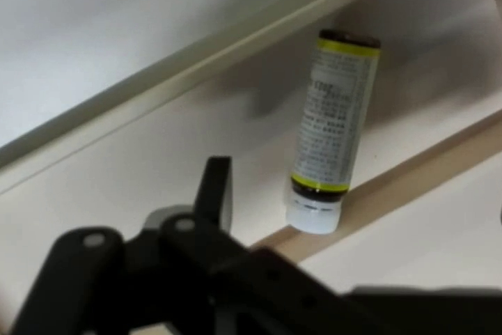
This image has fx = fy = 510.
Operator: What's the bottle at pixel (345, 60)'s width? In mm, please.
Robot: Roughly 23 millimetres
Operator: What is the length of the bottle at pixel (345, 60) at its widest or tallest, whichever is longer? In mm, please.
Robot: Roughly 80 millimetres
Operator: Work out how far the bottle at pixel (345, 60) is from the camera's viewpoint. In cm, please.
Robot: Roughly 19.0 centimetres
